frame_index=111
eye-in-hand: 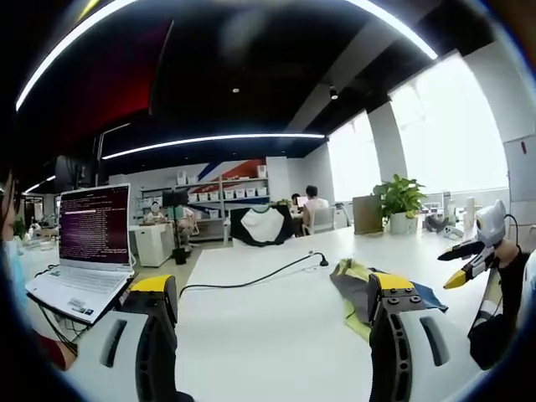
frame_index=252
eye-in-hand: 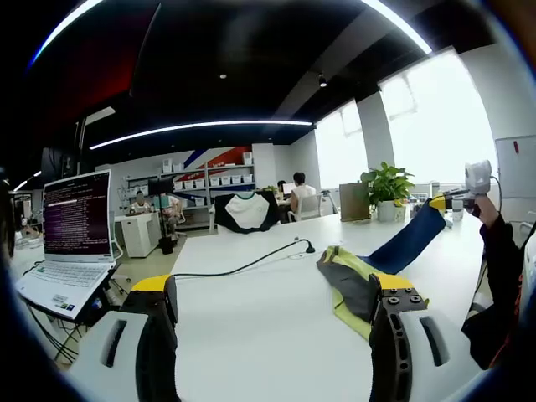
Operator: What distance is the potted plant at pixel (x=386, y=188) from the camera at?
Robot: It's about 0.91 meters away.
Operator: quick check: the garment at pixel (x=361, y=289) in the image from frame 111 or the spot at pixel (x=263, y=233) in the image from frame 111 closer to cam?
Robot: The garment at pixel (x=361, y=289) in the image from frame 111 is nearer the lens.
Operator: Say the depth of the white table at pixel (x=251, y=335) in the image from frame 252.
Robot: Looks like 0.25 meters.
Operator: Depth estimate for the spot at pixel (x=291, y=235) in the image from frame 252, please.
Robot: I'd estimate 0.93 meters.
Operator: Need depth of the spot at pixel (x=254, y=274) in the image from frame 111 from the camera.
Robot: Looks like 0.63 meters.
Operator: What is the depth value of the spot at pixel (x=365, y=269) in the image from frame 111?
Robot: Its depth is about 0.49 meters.
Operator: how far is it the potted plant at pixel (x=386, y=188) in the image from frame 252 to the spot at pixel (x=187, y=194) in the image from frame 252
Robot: That's roughly 5.08 meters.
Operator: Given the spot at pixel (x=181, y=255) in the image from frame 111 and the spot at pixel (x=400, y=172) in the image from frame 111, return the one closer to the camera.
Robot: The closer one is the spot at pixel (x=400, y=172) in the image from frame 111.
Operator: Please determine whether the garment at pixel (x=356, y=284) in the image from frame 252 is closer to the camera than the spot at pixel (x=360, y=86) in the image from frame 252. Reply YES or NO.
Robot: YES
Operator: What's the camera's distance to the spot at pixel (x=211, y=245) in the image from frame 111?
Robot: It's roughly 4.40 meters from the lens.
